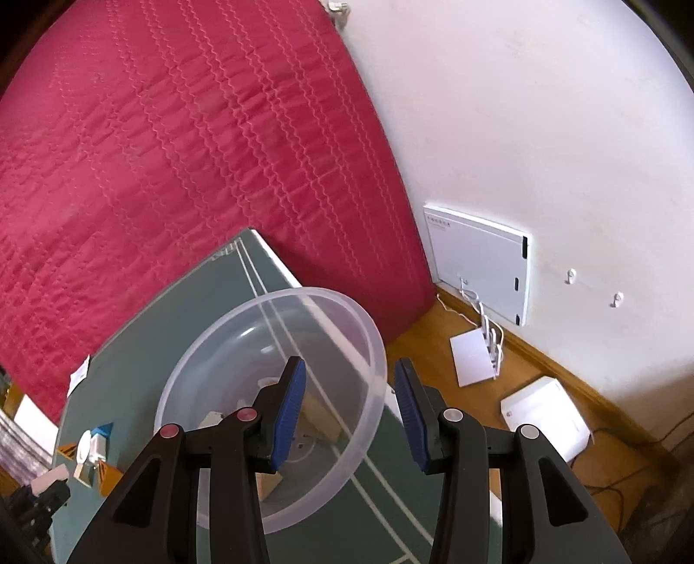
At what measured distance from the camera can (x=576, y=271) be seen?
44.9 cm

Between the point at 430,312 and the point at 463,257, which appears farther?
the point at 430,312

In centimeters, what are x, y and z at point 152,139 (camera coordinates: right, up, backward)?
(-48.9, 38.7, -45.0)

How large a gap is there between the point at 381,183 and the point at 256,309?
0.676 meters

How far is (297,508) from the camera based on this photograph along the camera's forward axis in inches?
4.10

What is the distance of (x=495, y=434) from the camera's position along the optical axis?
2.68 inches

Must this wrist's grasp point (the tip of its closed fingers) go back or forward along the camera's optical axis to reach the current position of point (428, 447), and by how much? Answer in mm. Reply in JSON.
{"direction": "back", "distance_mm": 63}

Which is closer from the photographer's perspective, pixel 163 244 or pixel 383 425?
pixel 383 425

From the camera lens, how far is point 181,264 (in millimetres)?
614

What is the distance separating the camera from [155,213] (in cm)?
53.2

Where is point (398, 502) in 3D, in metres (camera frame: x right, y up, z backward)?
(0.029, -0.120, -0.118)

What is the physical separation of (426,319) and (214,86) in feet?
3.752

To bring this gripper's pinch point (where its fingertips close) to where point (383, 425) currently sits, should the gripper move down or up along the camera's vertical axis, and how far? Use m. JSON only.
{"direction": "down", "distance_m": 0.051}

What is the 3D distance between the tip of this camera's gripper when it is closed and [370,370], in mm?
35

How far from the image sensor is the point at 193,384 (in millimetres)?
236

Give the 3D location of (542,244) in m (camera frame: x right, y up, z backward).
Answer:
(0.465, 0.119, -0.510)

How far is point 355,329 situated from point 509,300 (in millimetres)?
702

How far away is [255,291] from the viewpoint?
14.37 inches

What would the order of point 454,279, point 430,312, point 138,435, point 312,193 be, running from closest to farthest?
1. point 138,435
2. point 312,193
3. point 454,279
4. point 430,312

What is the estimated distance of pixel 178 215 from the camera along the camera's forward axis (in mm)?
566

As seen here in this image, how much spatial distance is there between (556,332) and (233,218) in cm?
95.6

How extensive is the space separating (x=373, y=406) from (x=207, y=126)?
0.715 m

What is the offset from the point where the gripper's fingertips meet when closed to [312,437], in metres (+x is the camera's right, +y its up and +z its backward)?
(-0.027, -0.066, -0.041)

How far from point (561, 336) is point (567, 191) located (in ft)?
1.400

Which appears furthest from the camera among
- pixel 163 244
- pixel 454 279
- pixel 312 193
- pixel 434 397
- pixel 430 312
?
pixel 430 312

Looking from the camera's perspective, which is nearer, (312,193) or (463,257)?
(312,193)

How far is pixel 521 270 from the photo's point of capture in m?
0.606
